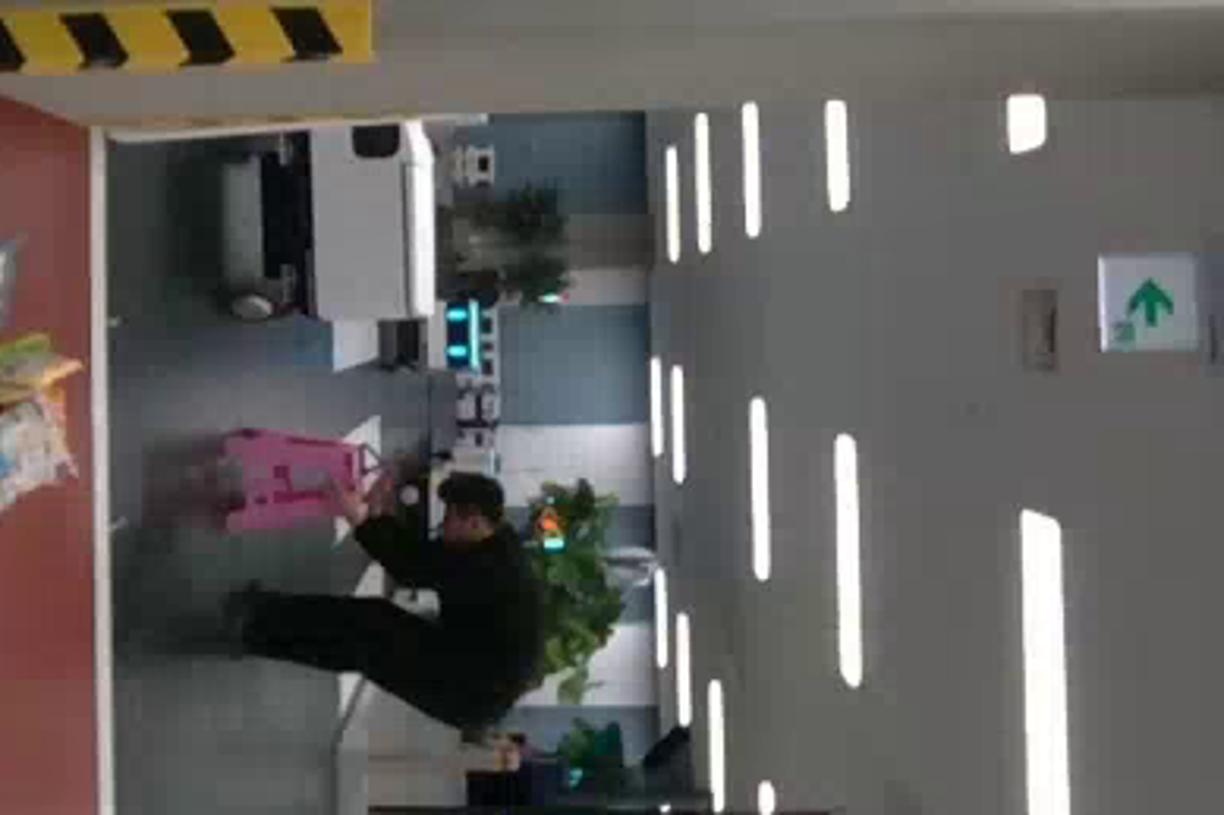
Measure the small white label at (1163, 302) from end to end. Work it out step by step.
Real span ≈ 23.7 cm
Edge pixels: (1099, 302), (1203, 302)
Span in pixels = 1203 - 1099 = 104 px
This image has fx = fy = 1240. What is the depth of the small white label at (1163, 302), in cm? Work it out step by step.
Depth = focal length · real span / span in pixels = 1240 · 23.7 / 104 = 282.6 cm
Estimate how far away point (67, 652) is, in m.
2.788
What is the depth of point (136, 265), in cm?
336.2
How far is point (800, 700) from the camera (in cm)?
755.0
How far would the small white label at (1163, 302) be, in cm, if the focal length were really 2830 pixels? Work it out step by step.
Depth = focal length · real span / span in pixels = 2830 · 23.7 / 104 = 644.9 cm
